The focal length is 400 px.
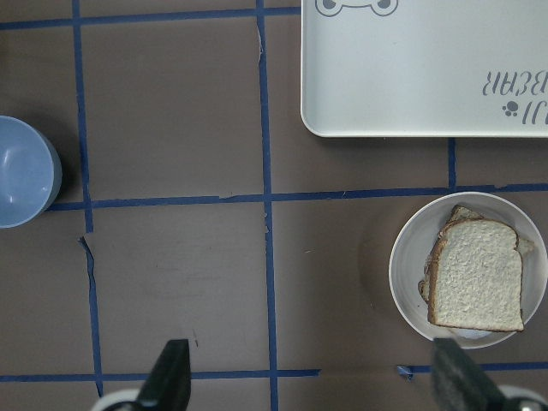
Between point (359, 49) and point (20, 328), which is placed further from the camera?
point (20, 328)

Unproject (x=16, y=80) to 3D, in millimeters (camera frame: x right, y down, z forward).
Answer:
(-342, -167, 522)

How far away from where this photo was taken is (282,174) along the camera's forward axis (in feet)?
1.706

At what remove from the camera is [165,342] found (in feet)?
1.765

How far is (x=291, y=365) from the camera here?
1.755 feet

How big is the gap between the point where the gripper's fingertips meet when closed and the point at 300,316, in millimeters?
381

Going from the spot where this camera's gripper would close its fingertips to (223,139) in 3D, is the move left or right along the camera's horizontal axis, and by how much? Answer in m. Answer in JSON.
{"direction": "left", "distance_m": 0.081}

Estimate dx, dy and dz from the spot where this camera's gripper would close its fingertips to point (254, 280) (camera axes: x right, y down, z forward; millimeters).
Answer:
(-41, 40, 369)

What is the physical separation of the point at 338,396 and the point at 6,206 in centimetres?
50.4

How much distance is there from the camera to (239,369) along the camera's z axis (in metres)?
0.537

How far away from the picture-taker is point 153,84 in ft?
1.697

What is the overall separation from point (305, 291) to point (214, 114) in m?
0.262

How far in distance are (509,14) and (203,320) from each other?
55.9cm

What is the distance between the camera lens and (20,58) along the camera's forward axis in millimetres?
520

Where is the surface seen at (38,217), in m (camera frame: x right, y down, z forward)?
(-0.318, 0.013, 0.532)

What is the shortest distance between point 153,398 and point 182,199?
429 millimetres

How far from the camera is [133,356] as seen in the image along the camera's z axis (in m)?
0.540

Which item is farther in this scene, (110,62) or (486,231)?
(110,62)

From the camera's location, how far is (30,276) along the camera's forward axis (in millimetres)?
537

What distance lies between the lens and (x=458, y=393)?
12.4cm

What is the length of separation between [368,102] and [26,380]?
59.7cm

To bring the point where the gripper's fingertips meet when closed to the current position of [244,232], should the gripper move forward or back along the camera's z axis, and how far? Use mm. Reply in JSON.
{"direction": "forward", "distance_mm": 366}

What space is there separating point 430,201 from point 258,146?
235 mm

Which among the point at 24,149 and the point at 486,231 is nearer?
the point at 486,231

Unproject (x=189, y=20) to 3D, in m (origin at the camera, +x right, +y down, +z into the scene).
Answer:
(-0.112, -0.241, 0.511)
